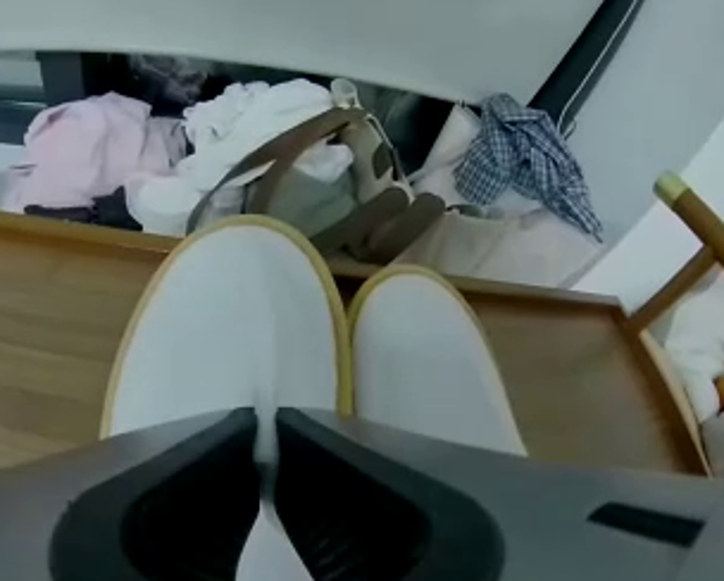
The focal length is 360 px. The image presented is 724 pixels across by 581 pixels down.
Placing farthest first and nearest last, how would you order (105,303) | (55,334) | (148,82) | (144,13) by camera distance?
1. (148,82)
2. (144,13)
3. (105,303)
4. (55,334)

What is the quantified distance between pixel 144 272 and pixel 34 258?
0.067 metres

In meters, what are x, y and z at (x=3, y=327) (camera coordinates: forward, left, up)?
(0.123, 0.173, -0.026)

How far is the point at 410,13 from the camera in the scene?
1.515 feet

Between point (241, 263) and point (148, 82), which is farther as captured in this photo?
point (148, 82)

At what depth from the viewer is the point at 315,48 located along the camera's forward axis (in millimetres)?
471

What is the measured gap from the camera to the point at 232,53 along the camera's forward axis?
1.422 ft

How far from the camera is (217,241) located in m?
0.154

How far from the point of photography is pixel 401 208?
40.5 cm

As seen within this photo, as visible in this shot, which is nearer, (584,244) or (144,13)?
(144,13)

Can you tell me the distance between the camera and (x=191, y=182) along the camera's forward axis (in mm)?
404

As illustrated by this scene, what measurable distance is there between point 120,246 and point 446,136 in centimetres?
63.2

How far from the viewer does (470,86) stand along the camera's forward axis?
0.616m

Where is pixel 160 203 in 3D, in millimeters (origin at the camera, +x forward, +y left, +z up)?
(388, 248, 106)

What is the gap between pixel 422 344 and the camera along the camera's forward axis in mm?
188

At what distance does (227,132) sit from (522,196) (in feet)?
1.523

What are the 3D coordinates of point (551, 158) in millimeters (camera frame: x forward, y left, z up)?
(548, -311, 200)

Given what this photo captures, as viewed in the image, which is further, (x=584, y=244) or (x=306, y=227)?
(x=584, y=244)

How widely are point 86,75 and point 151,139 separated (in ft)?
0.493

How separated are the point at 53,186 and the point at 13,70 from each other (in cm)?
40.9

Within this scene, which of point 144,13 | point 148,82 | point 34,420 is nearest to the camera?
point 34,420

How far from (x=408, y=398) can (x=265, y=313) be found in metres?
0.079

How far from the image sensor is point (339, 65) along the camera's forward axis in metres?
0.509
